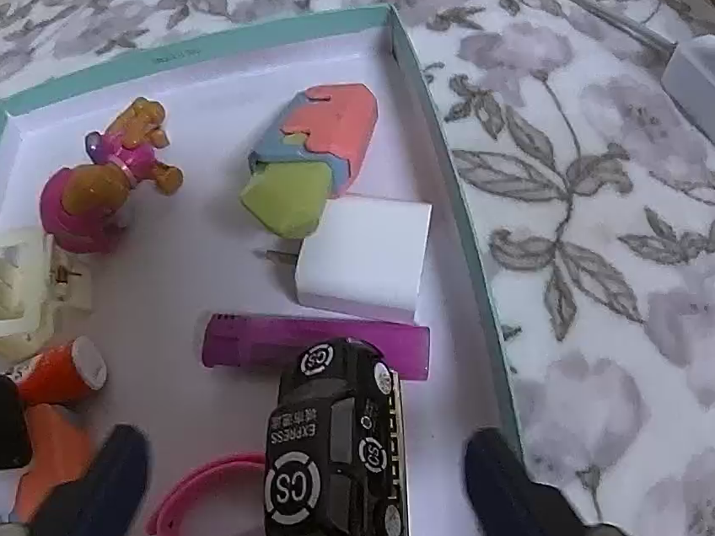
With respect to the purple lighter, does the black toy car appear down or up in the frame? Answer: Down
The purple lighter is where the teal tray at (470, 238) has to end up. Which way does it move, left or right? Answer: Left
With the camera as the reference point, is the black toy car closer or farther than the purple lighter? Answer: Closer
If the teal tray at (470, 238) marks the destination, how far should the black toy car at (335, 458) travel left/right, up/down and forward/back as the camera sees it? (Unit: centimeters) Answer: Right by 4.9 centimeters / up by 5.9 centimeters / forward by 4.5 centimeters
